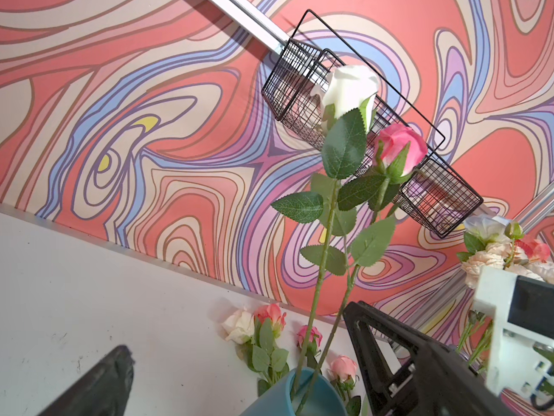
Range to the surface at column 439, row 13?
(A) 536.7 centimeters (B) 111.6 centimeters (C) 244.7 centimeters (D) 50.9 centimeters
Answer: D
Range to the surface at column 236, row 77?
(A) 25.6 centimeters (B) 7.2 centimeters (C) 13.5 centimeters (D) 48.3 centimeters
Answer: D
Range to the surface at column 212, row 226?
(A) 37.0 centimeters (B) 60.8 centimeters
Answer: B
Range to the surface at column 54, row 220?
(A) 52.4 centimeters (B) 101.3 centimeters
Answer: A
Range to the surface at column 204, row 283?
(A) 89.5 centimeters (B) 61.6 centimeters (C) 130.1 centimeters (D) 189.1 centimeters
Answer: B
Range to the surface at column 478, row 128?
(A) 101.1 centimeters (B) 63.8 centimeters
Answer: B
